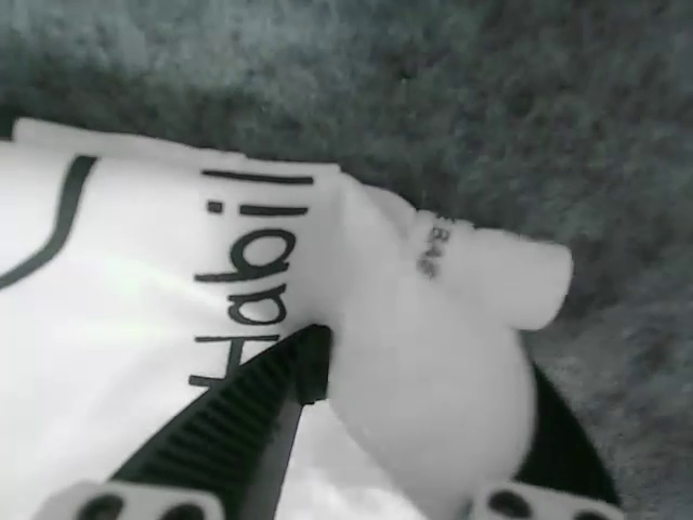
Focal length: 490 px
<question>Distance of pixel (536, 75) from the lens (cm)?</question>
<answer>Estimated at 7.4 cm.</answer>
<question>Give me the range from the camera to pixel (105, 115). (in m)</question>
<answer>0.077 m or so.</answer>
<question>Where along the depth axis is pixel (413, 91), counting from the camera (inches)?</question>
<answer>It's about 3.0 in away.</answer>
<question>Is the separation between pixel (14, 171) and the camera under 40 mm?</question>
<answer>No</answer>
